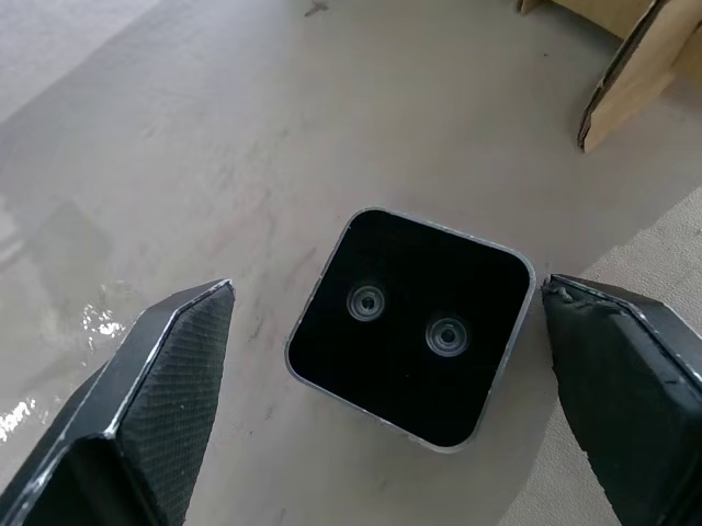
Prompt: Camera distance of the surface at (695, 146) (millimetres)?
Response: Maybe 111 millimetres.

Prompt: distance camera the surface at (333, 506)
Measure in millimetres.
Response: Somewhere near 97 millimetres.

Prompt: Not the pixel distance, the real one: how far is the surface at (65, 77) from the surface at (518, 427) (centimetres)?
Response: I'd say 22.9 centimetres.

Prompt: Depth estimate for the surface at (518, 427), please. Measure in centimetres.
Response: Close to 9.4 centimetres.

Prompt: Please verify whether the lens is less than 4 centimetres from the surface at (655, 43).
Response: No

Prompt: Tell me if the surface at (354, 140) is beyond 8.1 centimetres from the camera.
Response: Yes

